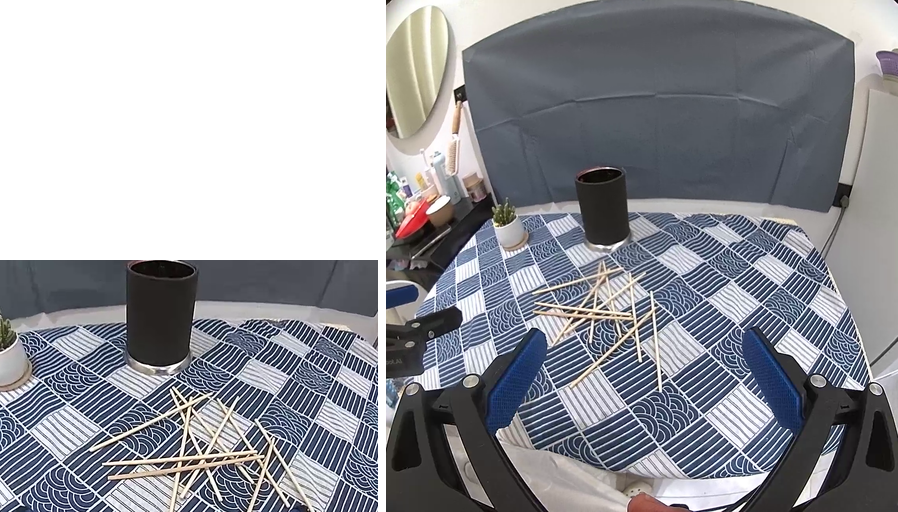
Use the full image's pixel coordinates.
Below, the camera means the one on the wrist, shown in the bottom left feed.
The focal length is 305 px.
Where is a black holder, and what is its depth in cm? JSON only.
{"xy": [161, 313], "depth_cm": 41.5}
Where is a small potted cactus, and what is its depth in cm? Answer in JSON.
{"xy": [0, 349], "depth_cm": 41.4}
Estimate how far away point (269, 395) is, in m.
0.461
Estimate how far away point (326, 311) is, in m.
0.710
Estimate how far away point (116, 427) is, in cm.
41.3
